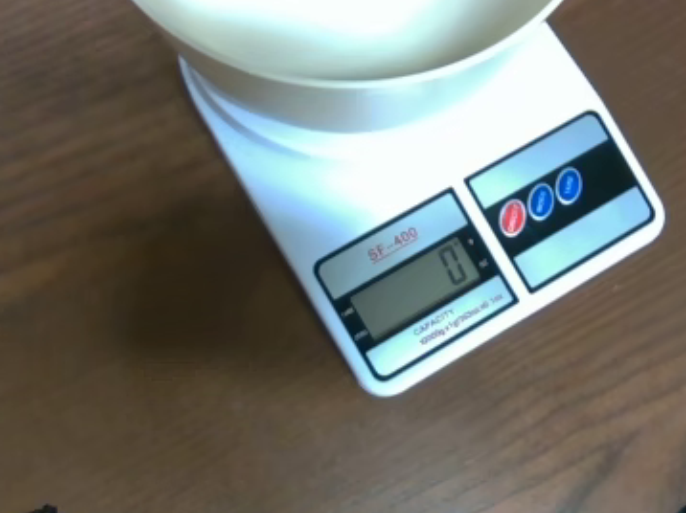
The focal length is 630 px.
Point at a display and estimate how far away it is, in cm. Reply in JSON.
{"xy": [437, 276], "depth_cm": 25.4}
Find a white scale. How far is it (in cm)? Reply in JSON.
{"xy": [445, 219], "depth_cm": 25.6}
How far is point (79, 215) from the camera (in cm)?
27.0
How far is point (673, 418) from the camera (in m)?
0.26
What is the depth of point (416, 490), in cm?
25.5
